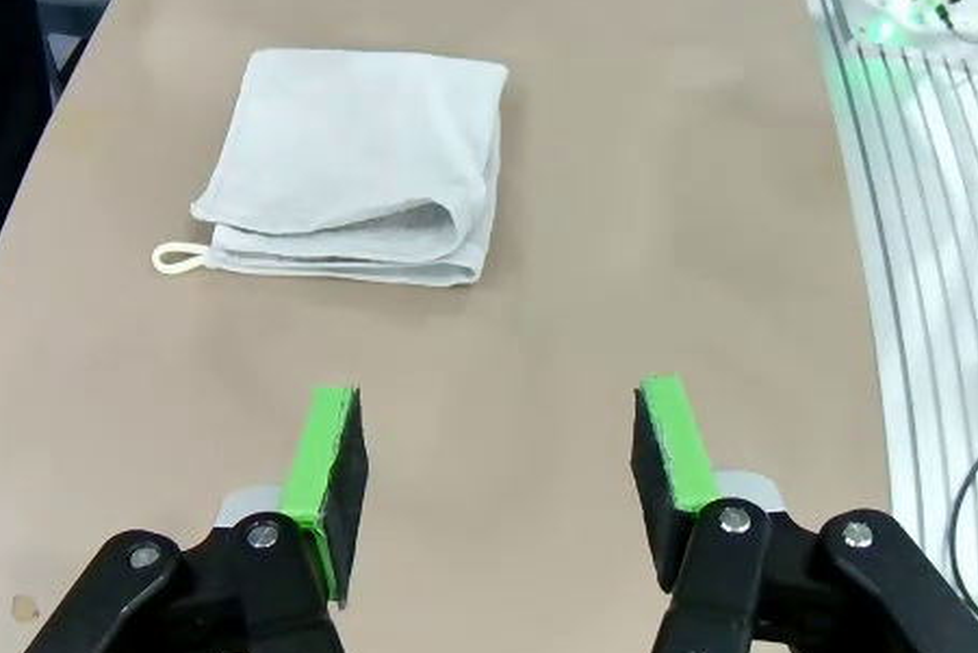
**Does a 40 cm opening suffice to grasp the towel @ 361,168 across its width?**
Yes

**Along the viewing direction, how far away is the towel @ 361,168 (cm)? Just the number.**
51.8

